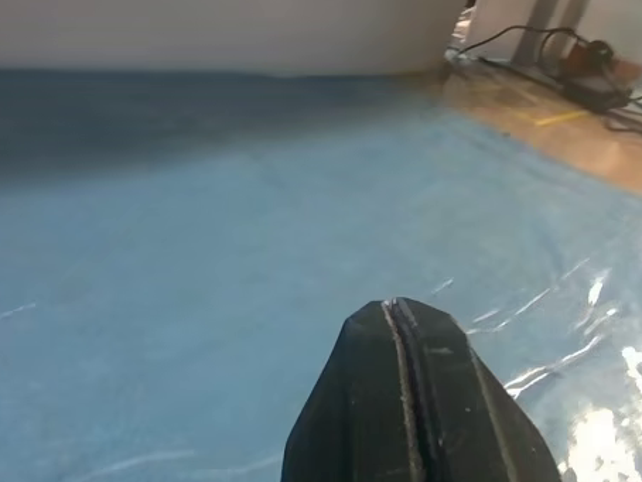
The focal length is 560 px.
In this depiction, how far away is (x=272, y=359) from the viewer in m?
0.238

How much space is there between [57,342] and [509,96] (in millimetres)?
775

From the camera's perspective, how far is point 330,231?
1.161 feet

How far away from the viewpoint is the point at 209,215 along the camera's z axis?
33.7 centimetres

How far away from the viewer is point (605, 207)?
0.514 meters

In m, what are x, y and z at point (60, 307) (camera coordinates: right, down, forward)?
(-0.112, 0.029, 0.240)

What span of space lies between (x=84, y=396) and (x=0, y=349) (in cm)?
4.1

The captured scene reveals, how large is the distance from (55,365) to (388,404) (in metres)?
0.182

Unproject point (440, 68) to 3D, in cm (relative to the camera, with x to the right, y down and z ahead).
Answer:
(19.1, -27.5, 90.4)

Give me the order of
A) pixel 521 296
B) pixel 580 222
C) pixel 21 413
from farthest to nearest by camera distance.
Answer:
pixel 580 222 → pixel 521 296 → pixel 21 413

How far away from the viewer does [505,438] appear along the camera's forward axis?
0.065 m

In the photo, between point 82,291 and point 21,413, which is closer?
point 21,413

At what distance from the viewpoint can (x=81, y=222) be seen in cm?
30.1

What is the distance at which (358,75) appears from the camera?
2.559 ft

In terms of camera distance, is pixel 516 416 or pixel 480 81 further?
pixel 480 81

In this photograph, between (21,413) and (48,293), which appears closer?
(21,413)

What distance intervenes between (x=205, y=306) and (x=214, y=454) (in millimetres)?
85

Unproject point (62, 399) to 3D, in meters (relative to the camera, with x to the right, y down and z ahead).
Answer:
(-0.092, 0.057, 0.198)

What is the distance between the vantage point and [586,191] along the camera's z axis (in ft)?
1.764

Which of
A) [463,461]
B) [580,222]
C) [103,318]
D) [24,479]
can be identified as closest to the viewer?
[463,461]

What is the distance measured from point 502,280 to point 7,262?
0.898ft

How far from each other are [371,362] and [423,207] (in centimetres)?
35.4

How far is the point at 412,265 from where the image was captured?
1.110 feet
